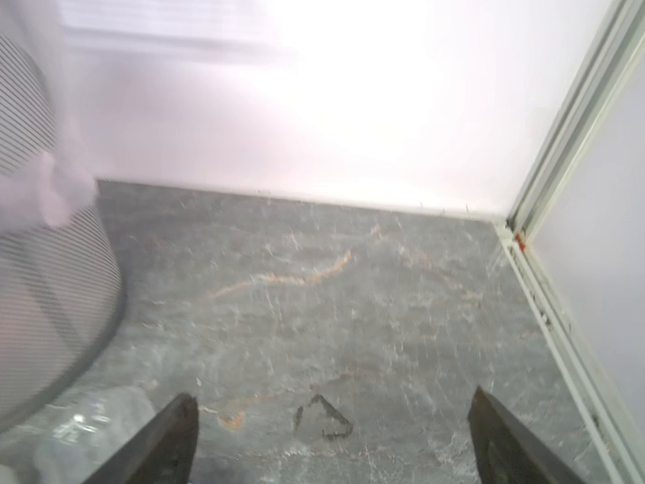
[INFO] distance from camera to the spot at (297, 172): 51 centimeters.
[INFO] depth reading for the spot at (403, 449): 26 centimeters.
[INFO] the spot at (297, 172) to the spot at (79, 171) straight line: 31 centimeters.
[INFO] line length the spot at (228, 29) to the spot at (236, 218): 23 centimeters.
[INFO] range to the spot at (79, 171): 24 centimeters.
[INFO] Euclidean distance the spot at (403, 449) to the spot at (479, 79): 40 centimeters.
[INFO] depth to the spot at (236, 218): 46 centimeters.
